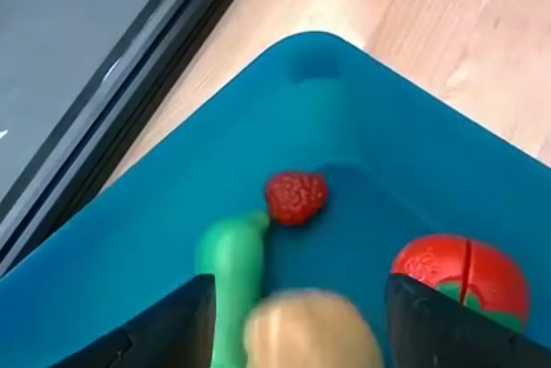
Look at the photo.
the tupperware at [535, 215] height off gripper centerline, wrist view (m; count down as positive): -0.017
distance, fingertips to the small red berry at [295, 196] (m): 0.080
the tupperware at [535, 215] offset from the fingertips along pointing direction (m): 0.012
